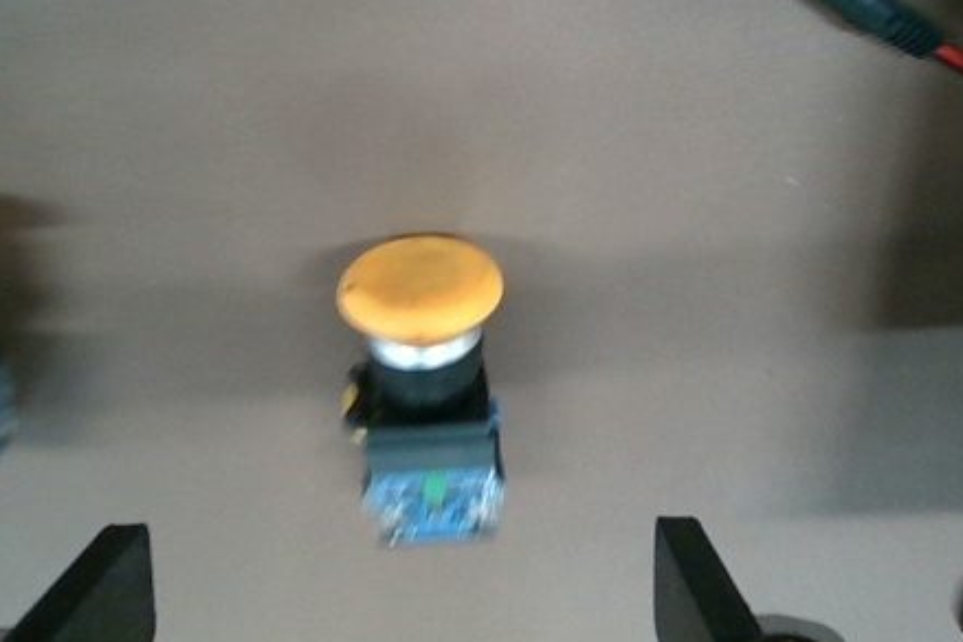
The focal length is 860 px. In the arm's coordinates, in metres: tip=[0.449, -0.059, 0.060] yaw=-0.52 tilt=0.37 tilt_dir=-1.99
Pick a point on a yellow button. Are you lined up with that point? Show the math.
Yellow button: at (418, 289)
Where the gripper would land: (410, 388)
Gap right in the picture ≈ 0.003 m
Gap up in the picture ≈ 0.025 m
Picture right, in the arm's axes = (cos(yaw), sin(yaw)) = (cos(-0.52), sin(-0.52)) = (0.868, -0.497)
Picture up, in the arm's axes = (-sin(yaw), cos(yaw)) = (0.497, 0.868)
Move = gap right * picture right + gap up * picture up = 0.003 * (0.868, -0.497) + 0.025 * (0.497, 0.868) = (0.015, 0.020) m
Goal = tip + move = (0.449, -0.059) + (0.015, 0.020) = (0.464, -0.039) m
Length of the move = sqrt(0.015^2 + 0.020^2) = 0.025 m
Lined up (within 0.02 m)? 0.025 >= 0.02, so no
